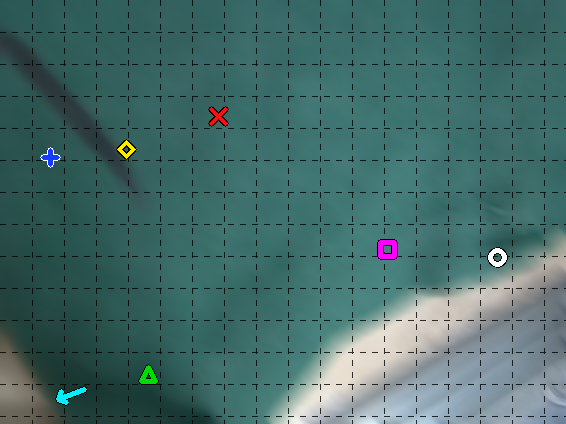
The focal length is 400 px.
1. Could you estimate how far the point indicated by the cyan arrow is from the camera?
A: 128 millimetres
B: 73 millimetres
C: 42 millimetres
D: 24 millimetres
B
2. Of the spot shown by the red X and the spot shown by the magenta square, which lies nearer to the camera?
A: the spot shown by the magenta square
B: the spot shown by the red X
B
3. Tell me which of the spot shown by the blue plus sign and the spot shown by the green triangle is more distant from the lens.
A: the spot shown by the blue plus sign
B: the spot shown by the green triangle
B
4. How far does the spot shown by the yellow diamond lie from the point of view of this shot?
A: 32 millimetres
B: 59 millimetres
B
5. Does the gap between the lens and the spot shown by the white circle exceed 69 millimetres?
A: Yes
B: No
A
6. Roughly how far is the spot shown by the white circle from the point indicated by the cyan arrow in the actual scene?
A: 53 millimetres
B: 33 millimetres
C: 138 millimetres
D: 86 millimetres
C
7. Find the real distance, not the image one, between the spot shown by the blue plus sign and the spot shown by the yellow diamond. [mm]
11 millimetres
